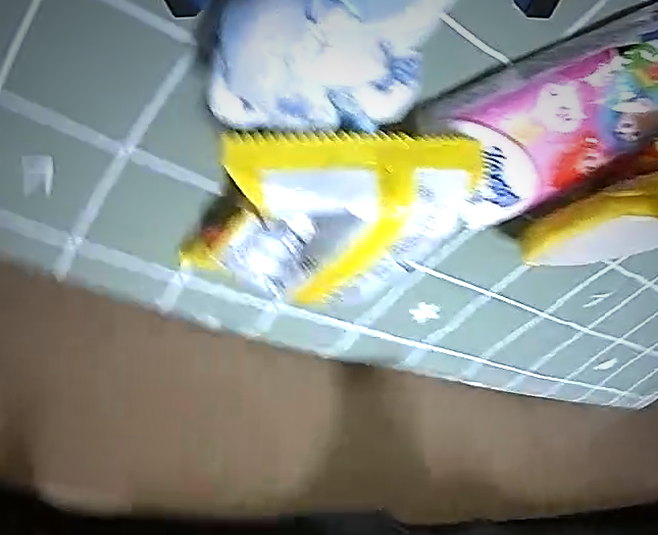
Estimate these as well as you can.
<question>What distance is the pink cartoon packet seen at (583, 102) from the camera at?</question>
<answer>The depth of the pink cartoon packet seen at (583, 102) is 18.3 centimeters.</answer>
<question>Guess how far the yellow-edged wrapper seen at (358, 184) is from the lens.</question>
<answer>The yellow-edged wrapper seen at (358, 184) has a depth from the camera of 18.0 centimeters.</answer>
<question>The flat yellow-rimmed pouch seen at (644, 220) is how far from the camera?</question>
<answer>Relative to the camera, the flat yellow-rimmed pouch seen at (644, 220) sits at a depth of 19.3 centimeters.</answer>
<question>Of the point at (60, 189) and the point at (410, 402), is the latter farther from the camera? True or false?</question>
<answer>true</answer>
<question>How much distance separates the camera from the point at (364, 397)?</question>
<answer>The estimated depth of the point at (364, 397) from the camera is 33.9 centimeters.</answer>
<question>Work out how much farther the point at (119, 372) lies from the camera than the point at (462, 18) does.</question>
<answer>Relative to the camera, the point at (119, 372) is deeper than the point at (462, 18) by 7.8 centimeters.</answer>
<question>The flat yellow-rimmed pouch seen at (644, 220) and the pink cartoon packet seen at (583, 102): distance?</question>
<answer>As the crow flies, the flat yellow-rimmed pouch seen at (644, 220) to the pink cartoon packet seen at (583, 102) is 4.6 centimeters.</answer>
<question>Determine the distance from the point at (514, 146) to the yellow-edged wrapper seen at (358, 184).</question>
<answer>The yellow-edged wrapper seen at (358, 184) lies at a distance from the point at (514, 146) of about 5.5 centimeters.</answer>
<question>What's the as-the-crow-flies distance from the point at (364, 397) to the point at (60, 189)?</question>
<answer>The estimated distance from the point at (60, 189) to the point at (364, 397) is 19.8 centimeters.</answer>
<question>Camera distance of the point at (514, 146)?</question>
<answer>The point at (514, 146) appears at a camera distance of 19.4 centimeters.</answer>
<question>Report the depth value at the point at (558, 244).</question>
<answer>From where the picture was taken, the point at (558, 244) is about 20.9 centimeters away.</answer>
